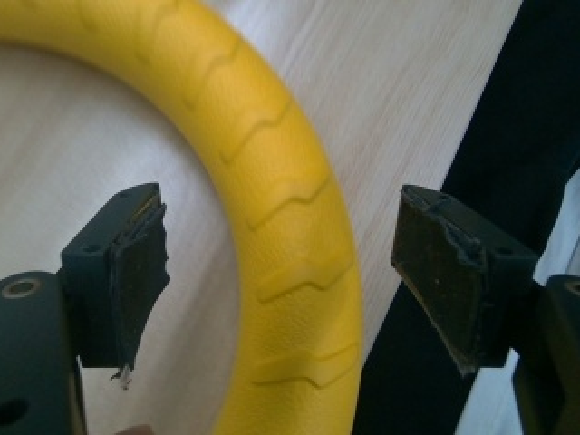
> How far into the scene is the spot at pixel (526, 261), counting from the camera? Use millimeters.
The depth is 76 mm.
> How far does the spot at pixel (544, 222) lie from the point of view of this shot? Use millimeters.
It's 240 mm away.
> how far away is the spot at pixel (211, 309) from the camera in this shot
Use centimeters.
Maybe 15.4 cm.
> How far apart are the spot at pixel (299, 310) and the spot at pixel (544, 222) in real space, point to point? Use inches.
They're about 7.5 in apart.
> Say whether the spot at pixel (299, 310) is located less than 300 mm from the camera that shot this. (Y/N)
Y
